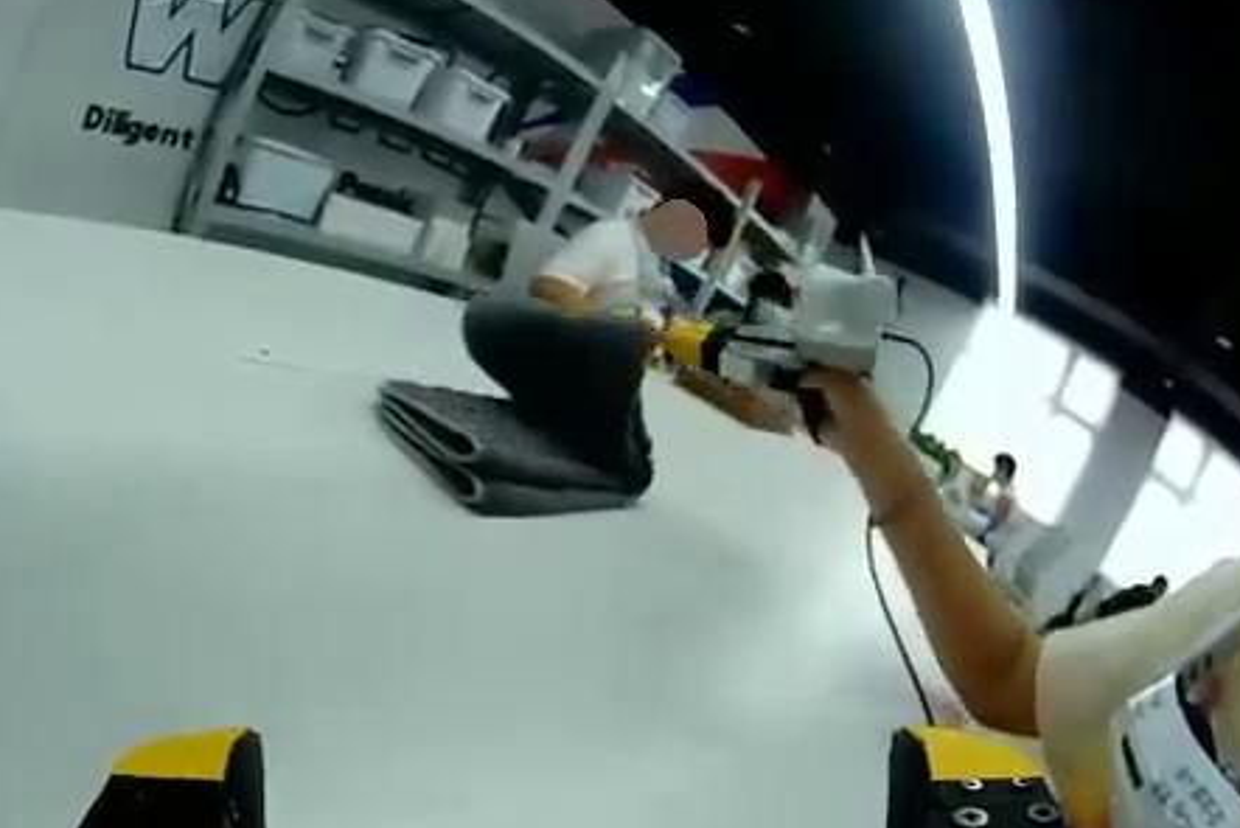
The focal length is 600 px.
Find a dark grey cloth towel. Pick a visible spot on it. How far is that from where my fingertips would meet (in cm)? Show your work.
Where the fingertips would meet: pixel (560, 707), depth ≈ 12.4 cm
Dark grey cloth towel: pixel (556, 447), depth ≈ 45.7 cm
Ahead = object depth − fingertip depth = 45.7 − 12.4 = 33.3 cm
Right of the fingertips ≈ -0.9 cm
Down from the fingertips ≈ -7.4 cm
Total distance = √(ahead² + right² + down²) = √(33.3² + (-0.9)² + (-7.4)²) = 34.1 cm
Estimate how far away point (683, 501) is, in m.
0.605
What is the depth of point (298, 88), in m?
1.950
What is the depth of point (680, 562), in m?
0.449
